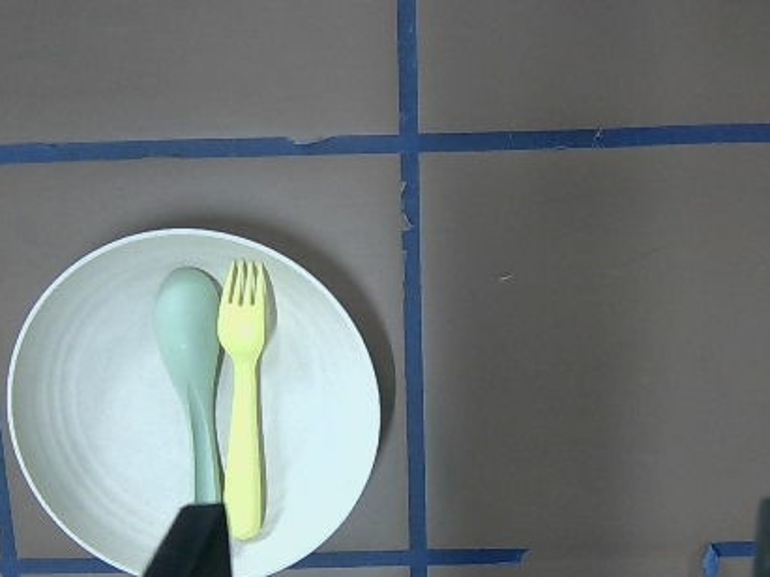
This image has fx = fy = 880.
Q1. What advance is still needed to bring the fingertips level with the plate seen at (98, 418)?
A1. 31.5 cm

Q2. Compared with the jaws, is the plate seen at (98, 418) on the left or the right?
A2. Left

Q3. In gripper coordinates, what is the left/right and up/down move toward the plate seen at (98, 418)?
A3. Left by 20.3 cm; down by 8.9 cm

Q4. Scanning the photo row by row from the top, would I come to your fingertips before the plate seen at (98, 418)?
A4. No

